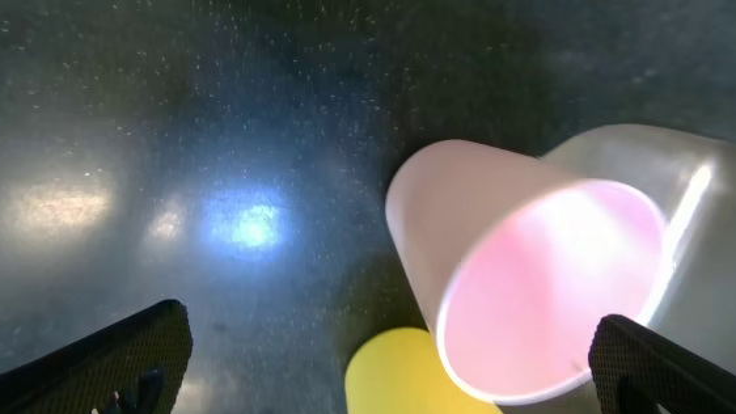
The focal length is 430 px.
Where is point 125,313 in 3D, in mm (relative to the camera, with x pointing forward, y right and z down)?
(173, -99, 44)

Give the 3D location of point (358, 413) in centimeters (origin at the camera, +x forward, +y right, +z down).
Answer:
(18.4, -0.4, 9.0)

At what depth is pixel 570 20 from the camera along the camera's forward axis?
18.4 centimetres

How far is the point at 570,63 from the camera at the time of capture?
19.3 cm

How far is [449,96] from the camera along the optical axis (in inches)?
7.13

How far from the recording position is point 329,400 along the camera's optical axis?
224 millimetres

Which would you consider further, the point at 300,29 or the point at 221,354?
the point at 221,354

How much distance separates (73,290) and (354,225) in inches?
4.47

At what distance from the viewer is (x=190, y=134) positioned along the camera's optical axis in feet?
0.508

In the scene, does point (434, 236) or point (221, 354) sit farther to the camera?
point (221, 354)

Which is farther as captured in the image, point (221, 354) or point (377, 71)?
point (221, 354)

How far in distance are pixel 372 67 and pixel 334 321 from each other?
119mm

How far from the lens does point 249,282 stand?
0.184 meters

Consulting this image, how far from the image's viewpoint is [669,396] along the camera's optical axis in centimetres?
7.3

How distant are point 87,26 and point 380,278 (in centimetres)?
15.1

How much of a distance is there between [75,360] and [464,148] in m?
0.142

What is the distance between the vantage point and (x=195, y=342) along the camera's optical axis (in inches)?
7.38
